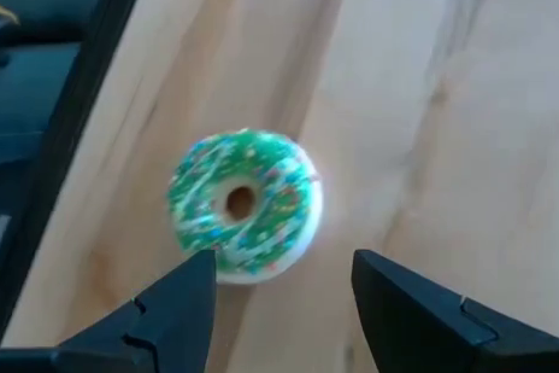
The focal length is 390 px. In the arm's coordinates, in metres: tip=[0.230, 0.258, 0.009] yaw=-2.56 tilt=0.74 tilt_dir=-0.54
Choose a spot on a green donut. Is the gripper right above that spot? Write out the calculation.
Green donut: pixel (243, 205)
Spot straight below the gripper: (310, 272)
Error right in the image ~ -0.017 m
Error up in the image ~ 0.020 m
Image right, in the arm's axes = (cos(yaw), sin(yaw)) = (cos(-2.56), sin(-2.56)) = (-0.836, -0.549)
Image up, in the arm's axes = (-sin(yaw), cos(yaw)) = (0.549, -0.836)
Move = error right * image right + error up * image up = -0.017 * (-0.836, -0.549) + 0.020 * (0.549, -0.836) = (0.025, -0.007) m
New position = tip + move = (0.230, 0.258) + (0.025, -0.007) = (0.255, 0.251) m
Length of the move = sqrt(0.025**2 + (-0.007)**2) = 0.026 m
Lined up (within 0.02 m)? 0.026 >= 0.02, so no
